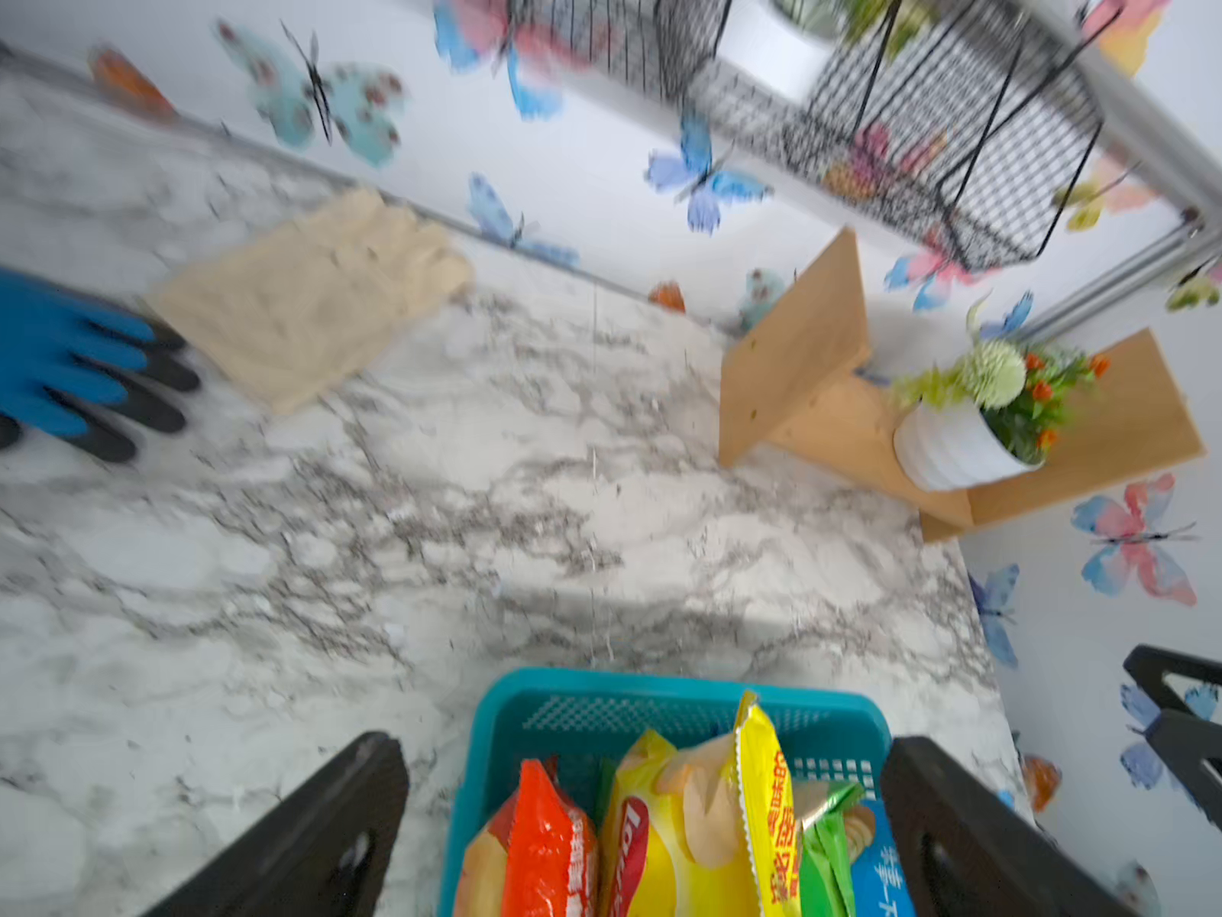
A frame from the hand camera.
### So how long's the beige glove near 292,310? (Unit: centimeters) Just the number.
23.7

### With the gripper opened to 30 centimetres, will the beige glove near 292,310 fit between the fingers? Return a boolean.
True

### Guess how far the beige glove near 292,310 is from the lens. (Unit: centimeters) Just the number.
44.2

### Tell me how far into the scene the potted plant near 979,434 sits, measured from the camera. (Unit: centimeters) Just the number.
54.8

